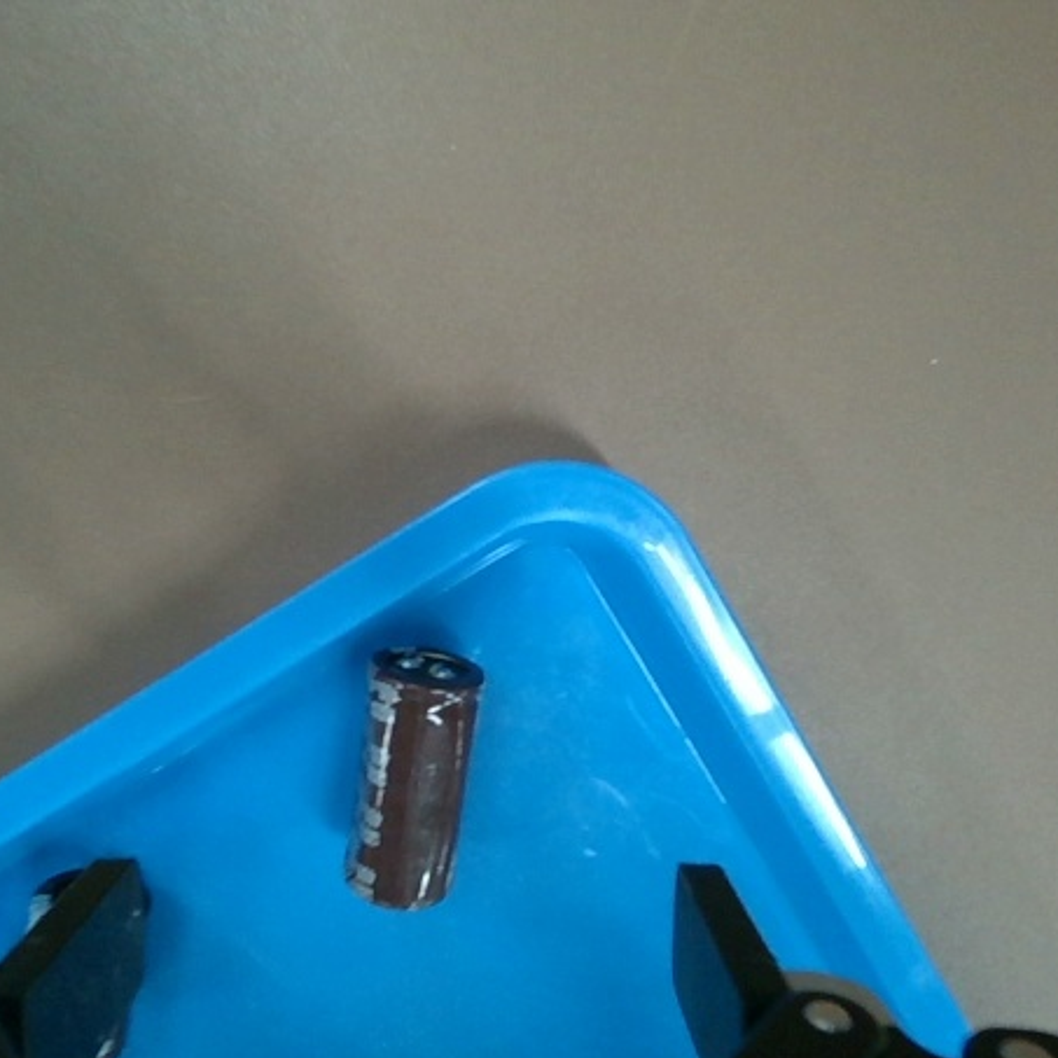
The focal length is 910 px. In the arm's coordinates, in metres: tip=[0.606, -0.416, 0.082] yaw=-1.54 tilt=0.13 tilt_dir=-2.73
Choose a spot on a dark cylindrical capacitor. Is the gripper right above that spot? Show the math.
Dark cylindrical capacitor: at (423, 690)
Going straight down, the gripper lands at: (411, 782)
Gap right in the image ~ 0.004 m
Gap up in the image ~ 0.024 m
Image right, in the arm's axes = (cos(yaw), sin(yaw)) = (cos(-1.54), sin(-1.54)) = (0.031, -1.000)
Image up, in the arm's axes = (-sin(yaw), cos(yaw)) = (1.000, 0.031)
Move = gap right * image right + gap up * image up = 0.004 * (0.031, -1.000) + 0.024 * (1.000, 0.031) = (0.024, -0.003) m
Target = tip + move = (0.606, -0.416) + (0.024, -0.003) = (0.630, -0.419) m
Distance to move = sqrt(0.024**2 + (-0.003)**2) = 0.024 m
Lined up (within 0.02 m)? 0.024 >= 0.02, so no
